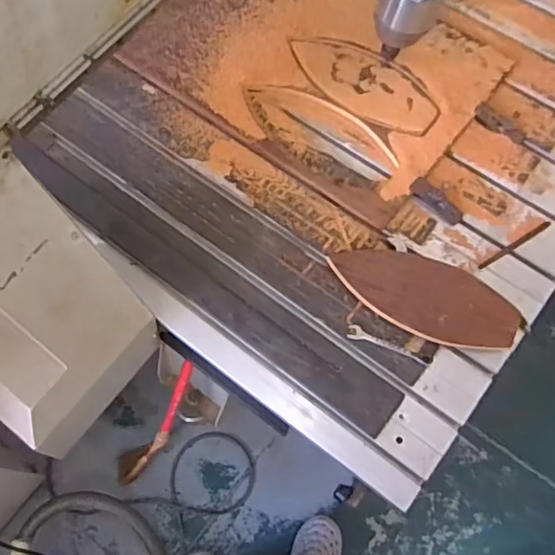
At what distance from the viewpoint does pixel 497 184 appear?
100.0cm

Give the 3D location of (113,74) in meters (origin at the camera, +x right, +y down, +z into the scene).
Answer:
(-0.317, -0.383, 1.015)

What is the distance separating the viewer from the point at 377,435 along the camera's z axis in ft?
2.62

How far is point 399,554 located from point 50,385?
113.4cm

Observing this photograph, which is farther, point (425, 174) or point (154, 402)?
point (154, 402)

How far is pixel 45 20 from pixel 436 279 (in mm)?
645

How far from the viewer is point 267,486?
1.44 m

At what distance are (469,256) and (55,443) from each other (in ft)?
2.36

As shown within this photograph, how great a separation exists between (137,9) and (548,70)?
2.647ft

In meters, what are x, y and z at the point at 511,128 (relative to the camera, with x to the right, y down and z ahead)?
(0.391, -0.249, 1.029)

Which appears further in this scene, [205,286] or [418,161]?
[418,161]

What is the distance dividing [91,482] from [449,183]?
44.42 inches

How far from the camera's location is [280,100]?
101.0 centimetres

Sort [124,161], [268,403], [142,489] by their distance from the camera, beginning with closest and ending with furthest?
[268,403]
[124,161]
[142,489]

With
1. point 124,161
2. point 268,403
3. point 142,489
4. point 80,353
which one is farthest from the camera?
point 142,489

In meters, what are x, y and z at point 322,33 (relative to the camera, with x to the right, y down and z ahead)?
(0.074, -0.453, 1.077)

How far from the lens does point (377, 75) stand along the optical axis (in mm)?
1051

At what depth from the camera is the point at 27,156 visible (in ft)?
2.88

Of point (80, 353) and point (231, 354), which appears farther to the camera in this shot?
point (231, 354)

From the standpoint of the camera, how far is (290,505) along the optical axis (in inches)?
56.09

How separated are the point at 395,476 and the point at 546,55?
83.8cm

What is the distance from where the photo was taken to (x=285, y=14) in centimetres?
109.0

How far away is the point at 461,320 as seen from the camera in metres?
0.86
